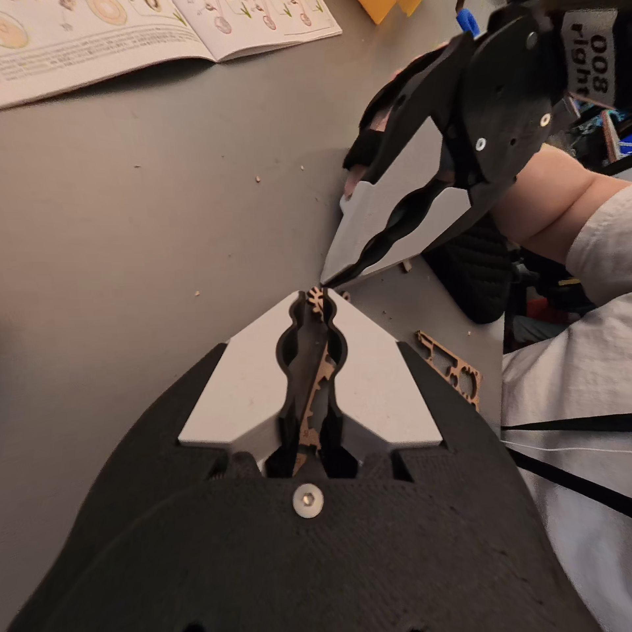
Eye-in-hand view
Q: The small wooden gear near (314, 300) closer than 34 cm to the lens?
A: Yes.
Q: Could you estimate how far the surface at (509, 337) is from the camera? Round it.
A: Around 167 cm.
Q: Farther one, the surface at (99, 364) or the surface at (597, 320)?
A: The surface at (597, 320).
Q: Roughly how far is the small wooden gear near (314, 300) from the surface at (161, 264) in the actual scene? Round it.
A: Around 9 cm.
